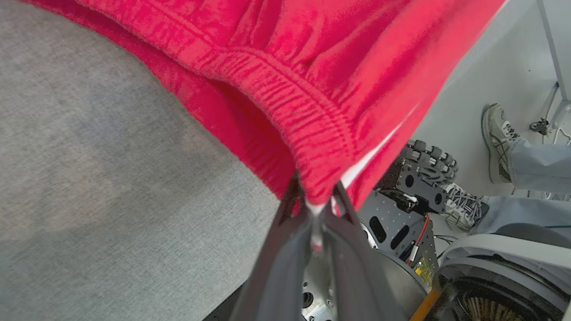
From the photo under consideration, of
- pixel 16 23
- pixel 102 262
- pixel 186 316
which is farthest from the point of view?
pixel 186 316

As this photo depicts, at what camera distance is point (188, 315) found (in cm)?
20.0

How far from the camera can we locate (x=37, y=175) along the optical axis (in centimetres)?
14.7

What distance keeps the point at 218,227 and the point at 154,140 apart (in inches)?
2.67

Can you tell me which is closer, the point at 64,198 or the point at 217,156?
the point at 64,198

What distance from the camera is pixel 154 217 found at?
0.179 metres

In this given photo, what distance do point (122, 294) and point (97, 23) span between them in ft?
0.464

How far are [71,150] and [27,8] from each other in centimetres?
6.3

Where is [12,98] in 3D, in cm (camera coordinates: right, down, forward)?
(-11.7, -2.7, 13.8)

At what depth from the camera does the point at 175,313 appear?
195 millimetres

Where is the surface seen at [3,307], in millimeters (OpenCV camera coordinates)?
(-130, 67, 148)

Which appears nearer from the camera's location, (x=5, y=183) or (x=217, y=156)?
(x=5, y=183)

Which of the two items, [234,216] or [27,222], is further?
[234,216]

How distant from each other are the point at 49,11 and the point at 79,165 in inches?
2.75

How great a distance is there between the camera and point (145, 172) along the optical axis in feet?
0.563

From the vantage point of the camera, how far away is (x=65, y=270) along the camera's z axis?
160mm

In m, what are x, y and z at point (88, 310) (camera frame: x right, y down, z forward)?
(-0.103, 0.079, 0.168)

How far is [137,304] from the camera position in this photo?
7.17 inches

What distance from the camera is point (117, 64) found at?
0.156 m

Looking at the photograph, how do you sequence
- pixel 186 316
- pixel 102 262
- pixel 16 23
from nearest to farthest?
1. pixel 16 23
2. pixel 102 262
3. pixel 186 316

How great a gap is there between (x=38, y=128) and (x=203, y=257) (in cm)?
11.1

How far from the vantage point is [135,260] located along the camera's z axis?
6.97 inches

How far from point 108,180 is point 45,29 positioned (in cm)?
7.3
